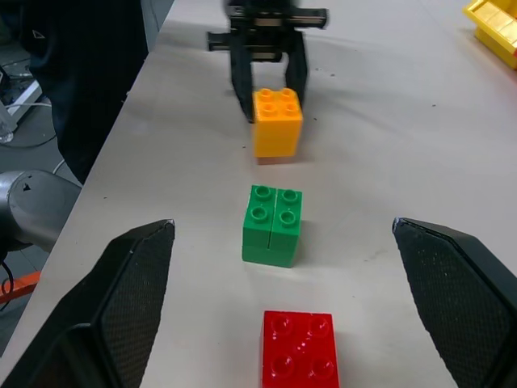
Can the hand, opened 73 mm, get around the yellow-orange cube at <279, 117>? Yes.
Can the hand, opened 35 mm, get around the green cube at <262, 197>? Yes.
Please tell me how long the green cube at <262, 197> is. Use millimetres. Roughly is fine. Tell me briefly. It comes to about 34 mm.
